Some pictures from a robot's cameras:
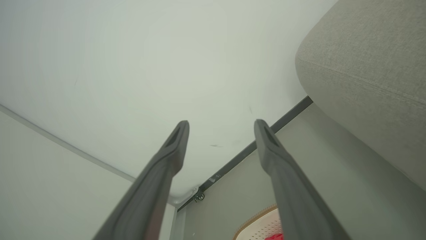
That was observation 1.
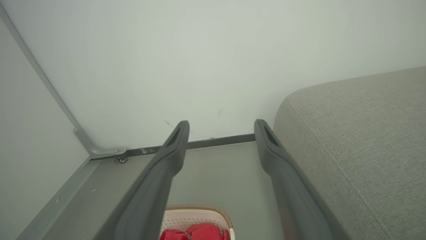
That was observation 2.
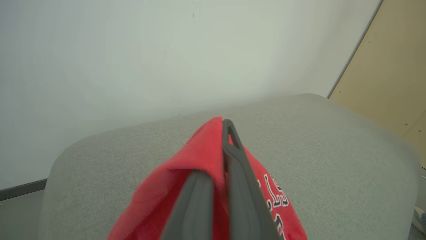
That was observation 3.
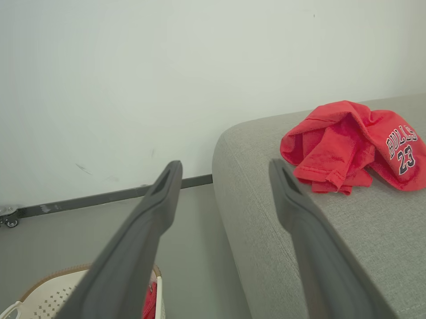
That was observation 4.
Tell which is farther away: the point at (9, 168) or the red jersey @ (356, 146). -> point at (9, 168)
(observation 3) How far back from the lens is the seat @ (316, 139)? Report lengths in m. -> 0.417
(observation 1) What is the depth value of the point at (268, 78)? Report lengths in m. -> 0.704
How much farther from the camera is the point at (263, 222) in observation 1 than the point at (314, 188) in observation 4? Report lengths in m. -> 0.183
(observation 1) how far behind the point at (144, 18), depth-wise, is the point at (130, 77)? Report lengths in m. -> 0.120
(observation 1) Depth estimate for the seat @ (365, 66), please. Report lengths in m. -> 0.241
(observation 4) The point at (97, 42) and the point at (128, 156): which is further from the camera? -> point at (128, 156)
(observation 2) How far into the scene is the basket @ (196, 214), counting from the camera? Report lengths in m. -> 0.493
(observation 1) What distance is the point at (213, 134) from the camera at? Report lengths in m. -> 0.850
